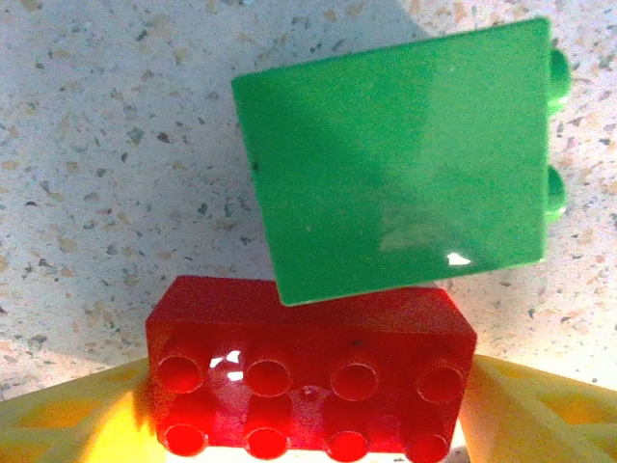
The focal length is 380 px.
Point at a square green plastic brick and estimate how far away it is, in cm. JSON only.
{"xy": [401, 171], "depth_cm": 4.9}
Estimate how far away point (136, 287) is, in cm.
8.8
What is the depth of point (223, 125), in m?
0.08
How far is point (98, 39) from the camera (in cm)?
7.1
